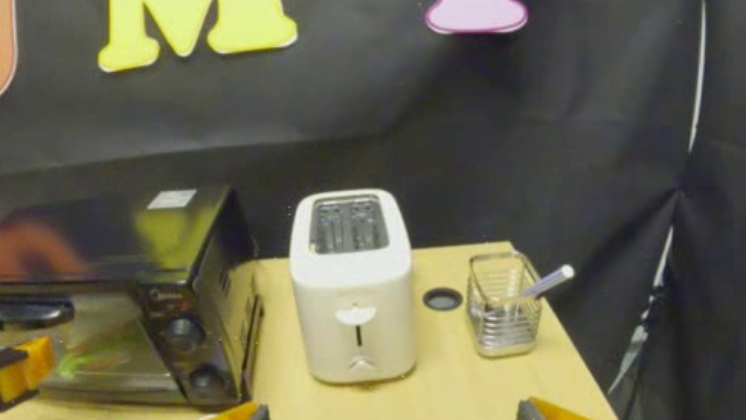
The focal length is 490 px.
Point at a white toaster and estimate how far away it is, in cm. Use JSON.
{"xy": [350, 258], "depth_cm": 48.0}
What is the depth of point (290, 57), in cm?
76.4
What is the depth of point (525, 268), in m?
0.586
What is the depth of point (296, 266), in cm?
47.8
